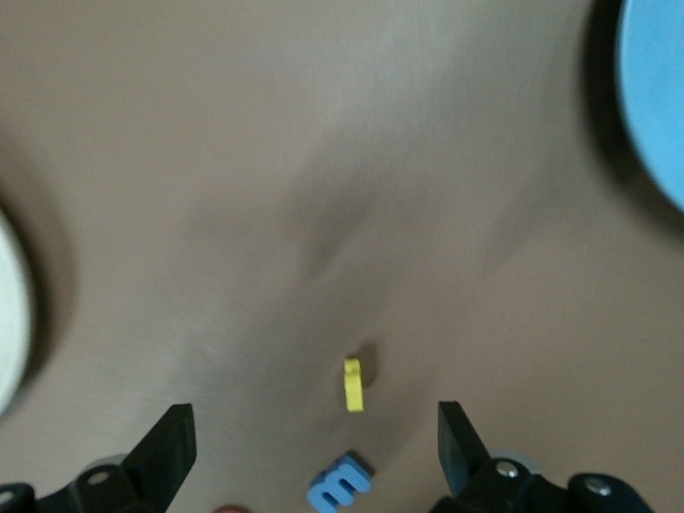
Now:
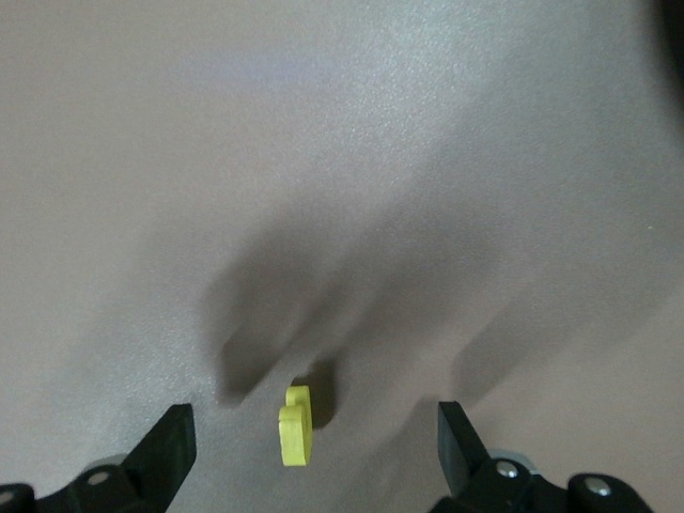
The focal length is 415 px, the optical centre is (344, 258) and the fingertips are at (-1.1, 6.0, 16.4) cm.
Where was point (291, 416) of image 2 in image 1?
[351, 378]
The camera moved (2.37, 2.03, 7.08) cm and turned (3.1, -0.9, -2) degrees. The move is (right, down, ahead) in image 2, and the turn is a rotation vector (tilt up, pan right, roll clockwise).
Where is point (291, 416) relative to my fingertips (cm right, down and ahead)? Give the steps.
Match in image 1: (351, 378)
Lens distortion: small
Without the rotation = (351, 378) rotated by (-3.1, 0.9, 2) degrees = (353, 403)
Disparity in x = 353 - 291 = 62 px
Pixels from centre = 353 - 344 = 9 px
Depth = (focal length · move right - pixels from centre · move ahead) / disparity = (415 · 2.37 - 9 · 7.08) / 62 = (983.55 - 63.72) / 62 = 919.83 / 62 = 14.8 cm
Right of the camera = (x - centre x) · depth / focal length = (291 - 344) · 14.8 / 415 = -1.9 cm
Down from the camera = (y - centre y) · depth / focal length = (416 - 258) · 14.8 / 415 = 5.6 cm
Offset = (right, down, depth) - fingertips = (-1.9, 5.6, 14.8) - (-1.1, 6.0, 16.4) = (-0.8, -0.4, -1.6) cm
Between the fingers? yes
